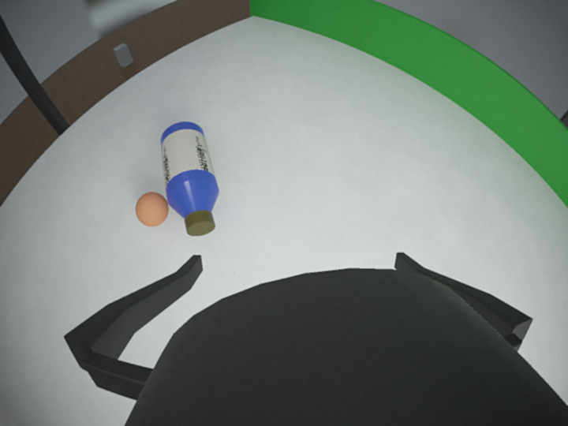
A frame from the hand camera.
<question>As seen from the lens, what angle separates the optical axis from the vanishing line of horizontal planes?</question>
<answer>64°</answer>
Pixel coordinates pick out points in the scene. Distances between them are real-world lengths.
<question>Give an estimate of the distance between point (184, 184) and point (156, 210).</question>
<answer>2 in</answer>
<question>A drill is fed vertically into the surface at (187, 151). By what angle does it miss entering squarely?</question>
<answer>17°</answer>
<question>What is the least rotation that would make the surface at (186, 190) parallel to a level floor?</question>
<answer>32°</answer>
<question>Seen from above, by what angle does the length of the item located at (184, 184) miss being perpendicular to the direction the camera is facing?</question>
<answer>69°</answer>
